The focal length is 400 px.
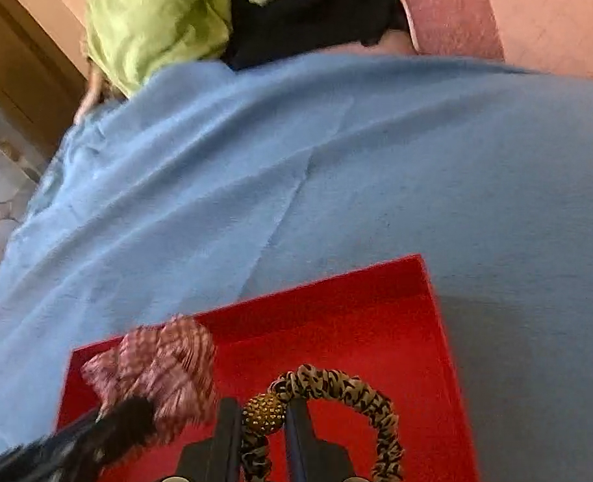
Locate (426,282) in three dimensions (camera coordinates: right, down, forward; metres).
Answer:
(0.062, 0.018, 0.183)

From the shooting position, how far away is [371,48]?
17.20 inches

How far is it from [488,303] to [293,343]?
11.2 cm

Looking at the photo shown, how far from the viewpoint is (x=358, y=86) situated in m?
0.376

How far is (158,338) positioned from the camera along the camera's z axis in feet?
0.675

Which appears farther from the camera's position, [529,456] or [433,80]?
[433,80]

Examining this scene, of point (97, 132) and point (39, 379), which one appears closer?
point (39, 379)

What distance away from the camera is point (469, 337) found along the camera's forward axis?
0.625 ft

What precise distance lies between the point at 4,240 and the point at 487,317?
992 mm

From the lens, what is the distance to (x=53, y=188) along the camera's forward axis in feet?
1.771

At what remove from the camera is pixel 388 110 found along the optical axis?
340 millimetres

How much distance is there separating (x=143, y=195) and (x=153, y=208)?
0.029 m

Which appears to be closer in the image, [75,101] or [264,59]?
[264,59]

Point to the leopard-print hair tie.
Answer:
(368, 416)

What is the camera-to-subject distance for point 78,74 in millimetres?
903

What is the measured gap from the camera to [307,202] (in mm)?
302

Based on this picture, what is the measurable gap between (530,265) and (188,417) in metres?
0.204

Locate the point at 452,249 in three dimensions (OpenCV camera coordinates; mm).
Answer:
(94, 2, 230)
